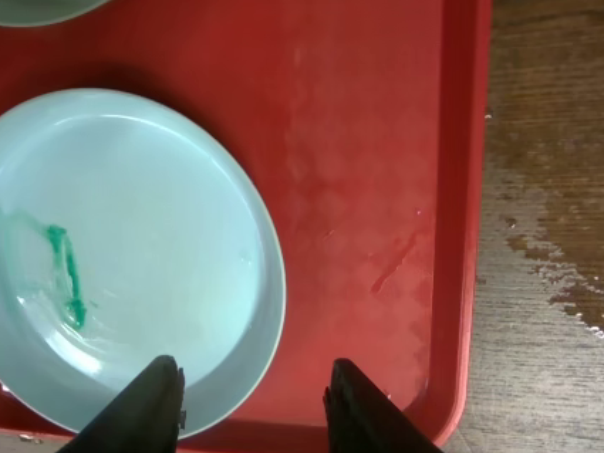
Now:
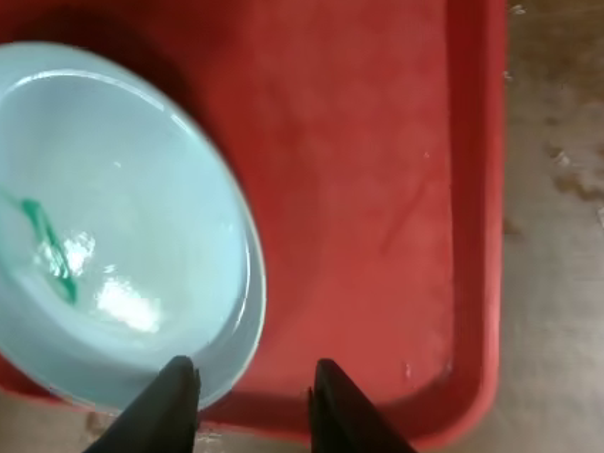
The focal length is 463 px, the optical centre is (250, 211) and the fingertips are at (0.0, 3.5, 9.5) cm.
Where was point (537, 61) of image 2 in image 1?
[499, 153]
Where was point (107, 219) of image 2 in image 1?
[126, 250]
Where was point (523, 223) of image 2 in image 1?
[485, 273]
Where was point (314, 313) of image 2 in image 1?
[314, 344]
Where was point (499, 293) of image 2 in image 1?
[469, 326]
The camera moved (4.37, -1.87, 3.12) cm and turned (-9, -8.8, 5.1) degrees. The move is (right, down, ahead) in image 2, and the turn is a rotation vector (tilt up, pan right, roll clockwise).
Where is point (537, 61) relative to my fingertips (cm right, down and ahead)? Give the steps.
In image 1: (499, 153)
Lens distortion: small
Corrected for the turn = (499, 153) rotated by (9, 8.8, -5.1) degrees = (602, 38)
Shift in x = 602 − 537 = 65 px
Pixels from centre = 602 − 250 = 352 px
Depth = (focal length × move right − pixels from centre × move ahead) / shift = (463 × 4.37 − 352 × 3.12) / 65 = (2023.31 − 1098.24) / 65 = 925.07 / 65 = 14.2 cm
Right of the camera = (x − centre x) × depth / focal length = (537 − 250) × 14.2 / 463 = 8.8 cm
Down from the camera = (y − centre y) × depth / focal length = (61 − 211) × 14.2 / 463 = -4.6 cm
Offset = (right, down, depth) − fingertips = (8.8, -4.6, 14.2) − (0.0, 3.5, 9.5) = (8.8, -8.1, 4.7) cm
If I closed now, would that point be between the fingertips? no
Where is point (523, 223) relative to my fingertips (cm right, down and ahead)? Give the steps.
In image 1: (485, 273)
Lens distortion: small
Corrected for the turn = (485, 273) rotated by (9, 8.8, -5.1) degrees = (583, 176)
Shift in x = 583 − 523 = 60 px
Pixels from centre = 583 − 250 = 333 px
Depth = (focal length × move right − pixels from centre × move ahead) / shift = (463 × 4.37 − 333 × 3.12) / 60 = (2023.31 − 1038.96) / 60 = 984.35 / 60 = 16.4 cm
Right of the camera = (x − centre x) × depth / focal length = (523 − 250) × 16.4 / 463 = 9.7 cm
Down from the camera = (y − centre y) × depth / focal length = (223 − 211) × 16.4 / 463 = 0.4 cm
Offset = (right, down, depth) − fingertips = (9.7, 0.4, 16.4) − (0.0, 3.5, 9.5) = (9.7, -3.1, 6.9) cm
If I closed now, would that point be between the fingertips? no
